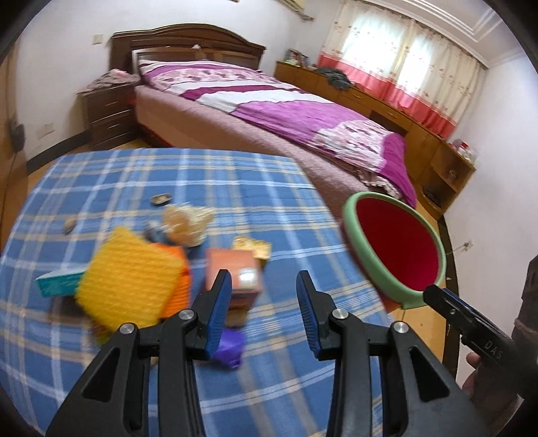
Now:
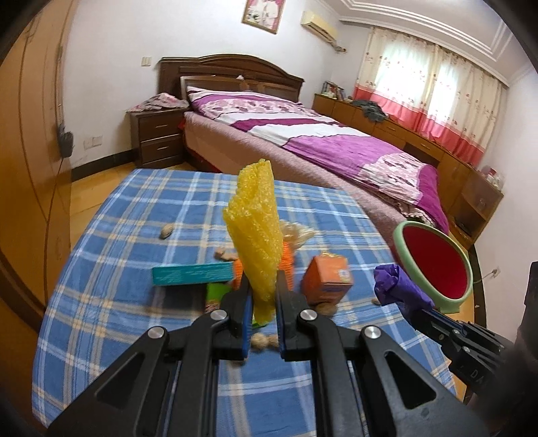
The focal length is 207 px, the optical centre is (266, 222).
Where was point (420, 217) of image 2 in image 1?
[383, 187]
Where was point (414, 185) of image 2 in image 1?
[378, 152]
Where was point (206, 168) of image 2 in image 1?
[157, 143]
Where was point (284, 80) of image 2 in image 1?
[244, 48]
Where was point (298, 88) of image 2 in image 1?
[258, 55]
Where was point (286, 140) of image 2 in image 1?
[235, 106]
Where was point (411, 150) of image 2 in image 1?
[377, 119]
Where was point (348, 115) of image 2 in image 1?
[311, 83]
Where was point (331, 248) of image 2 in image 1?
[254, 229]
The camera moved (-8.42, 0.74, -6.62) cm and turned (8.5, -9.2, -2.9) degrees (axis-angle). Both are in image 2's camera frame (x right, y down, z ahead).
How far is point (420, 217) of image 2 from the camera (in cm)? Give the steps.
Same point in image 1: (383, 187)
Lens distortion: too large to triangulate
Depth by eye ≈ 64.1 cm
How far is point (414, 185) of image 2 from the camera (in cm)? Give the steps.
Same point in image 1: (378, 152)
Lens distortion: too large to triangulate
Depth by eye ≈ 92.2 cm
